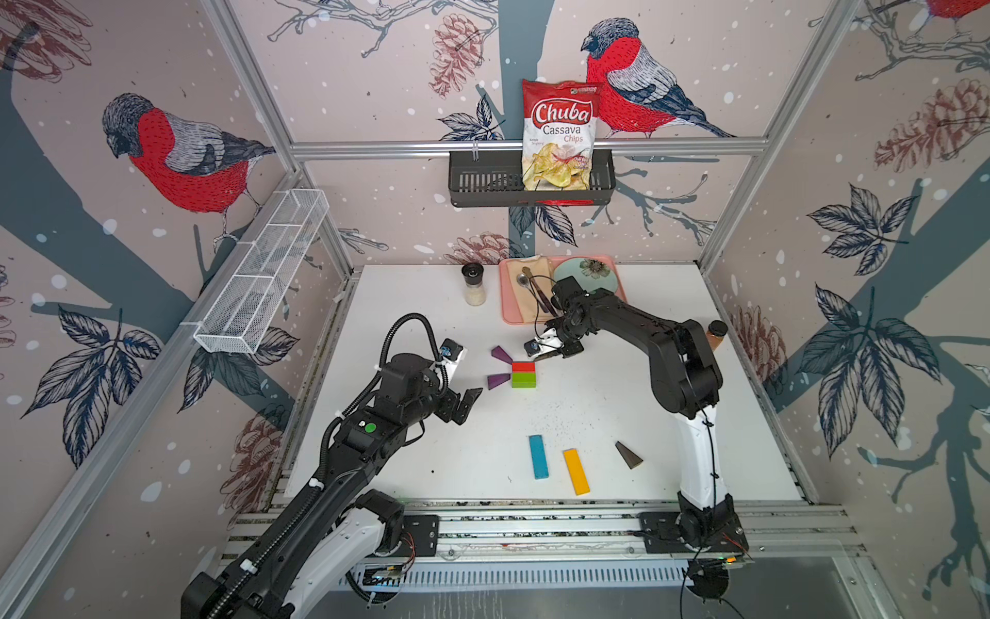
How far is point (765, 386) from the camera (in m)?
1.000
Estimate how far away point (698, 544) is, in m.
0.666
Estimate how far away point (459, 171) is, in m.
0.955
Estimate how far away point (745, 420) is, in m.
0.931
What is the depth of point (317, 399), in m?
0.954
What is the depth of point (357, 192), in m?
1.062
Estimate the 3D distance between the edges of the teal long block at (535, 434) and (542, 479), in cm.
9.6
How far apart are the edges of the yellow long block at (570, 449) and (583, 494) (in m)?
0.093
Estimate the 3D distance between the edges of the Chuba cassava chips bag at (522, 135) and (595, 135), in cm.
16.9
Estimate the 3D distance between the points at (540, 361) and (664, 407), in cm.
41.9
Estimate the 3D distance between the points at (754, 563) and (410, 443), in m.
0.676
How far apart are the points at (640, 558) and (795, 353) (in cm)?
59.5
